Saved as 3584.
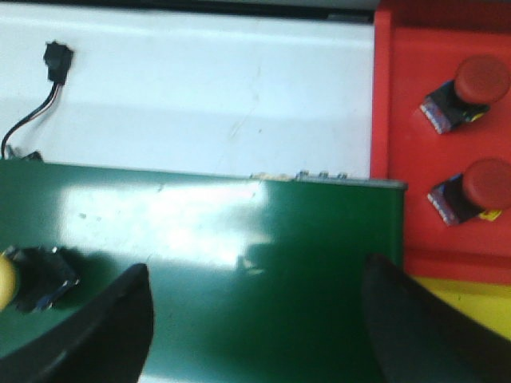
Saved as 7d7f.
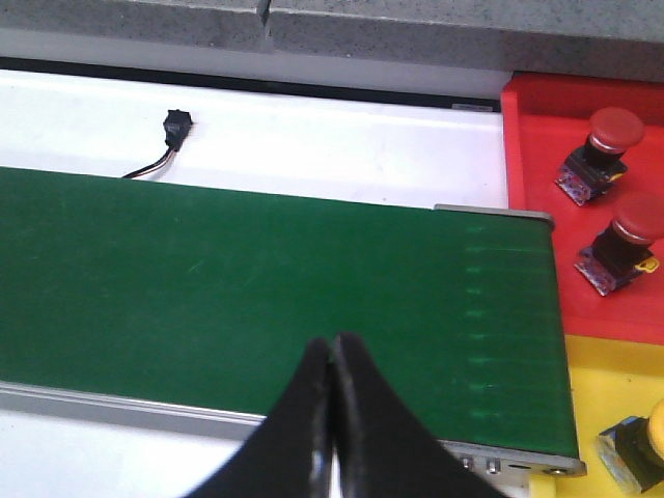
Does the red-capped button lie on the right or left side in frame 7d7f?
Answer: Right.
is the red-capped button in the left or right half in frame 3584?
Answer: Right.
